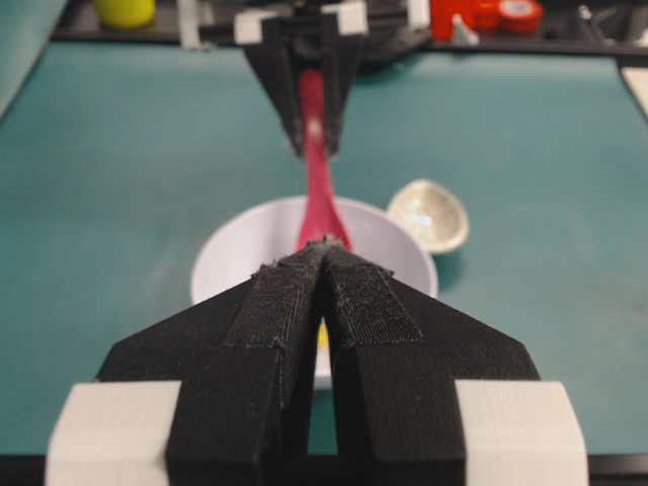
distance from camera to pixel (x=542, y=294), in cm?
~36.8 cm.
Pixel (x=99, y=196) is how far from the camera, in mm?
~435 mm.
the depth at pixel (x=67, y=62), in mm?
~573 mm.
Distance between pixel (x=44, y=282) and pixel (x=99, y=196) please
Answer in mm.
~80 mm.
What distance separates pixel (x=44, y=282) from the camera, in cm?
~37.8 cm.
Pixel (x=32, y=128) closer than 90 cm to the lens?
Yes.
